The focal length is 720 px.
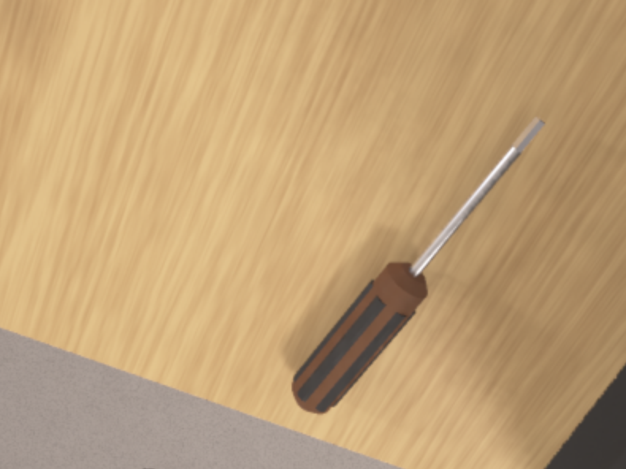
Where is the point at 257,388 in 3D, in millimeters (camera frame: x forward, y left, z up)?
(242, 18, -50)

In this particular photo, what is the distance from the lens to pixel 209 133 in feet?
0.659

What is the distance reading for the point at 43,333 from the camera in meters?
0.237

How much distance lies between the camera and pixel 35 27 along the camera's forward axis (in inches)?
7.53

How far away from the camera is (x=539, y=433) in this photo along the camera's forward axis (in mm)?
242

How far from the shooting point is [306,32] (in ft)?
0.608

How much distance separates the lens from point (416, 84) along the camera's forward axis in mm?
189

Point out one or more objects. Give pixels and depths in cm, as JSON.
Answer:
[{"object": "screwdriver", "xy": [385, 306], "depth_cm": 20.5}]

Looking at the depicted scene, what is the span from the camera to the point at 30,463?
1.238m

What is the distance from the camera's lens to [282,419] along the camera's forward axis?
0.811 ft
